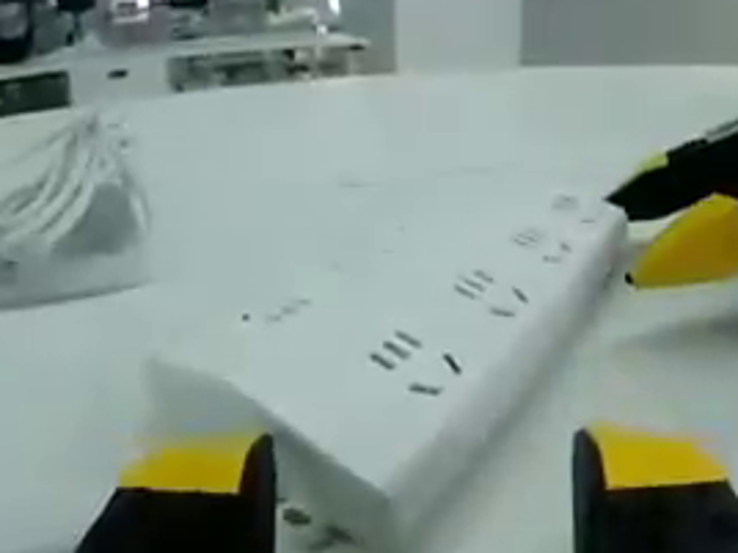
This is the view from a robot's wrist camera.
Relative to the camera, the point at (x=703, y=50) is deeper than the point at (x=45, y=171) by 202 centimetres.
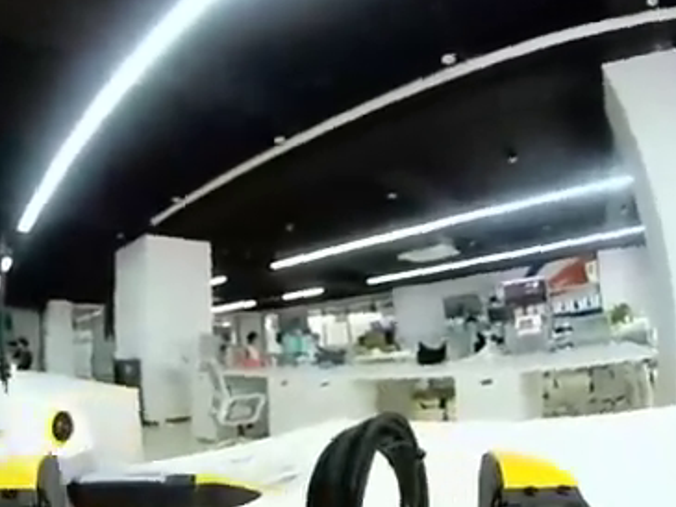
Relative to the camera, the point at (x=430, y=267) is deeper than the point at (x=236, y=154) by 170 centimetres.
